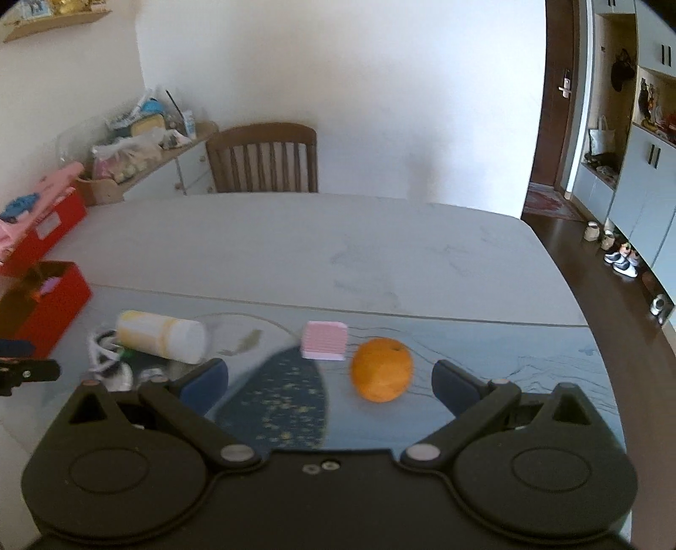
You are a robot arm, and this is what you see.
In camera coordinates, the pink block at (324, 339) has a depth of 312mm.
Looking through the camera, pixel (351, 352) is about 306mm away.
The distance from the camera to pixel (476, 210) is 509mm.
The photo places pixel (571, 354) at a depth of 270mm.
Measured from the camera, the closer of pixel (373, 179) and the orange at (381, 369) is the orange at (381, 369).
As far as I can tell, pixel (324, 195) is 570mm from the camera.
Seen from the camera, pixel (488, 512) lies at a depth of 37mm.
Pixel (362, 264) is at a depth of 410mm.
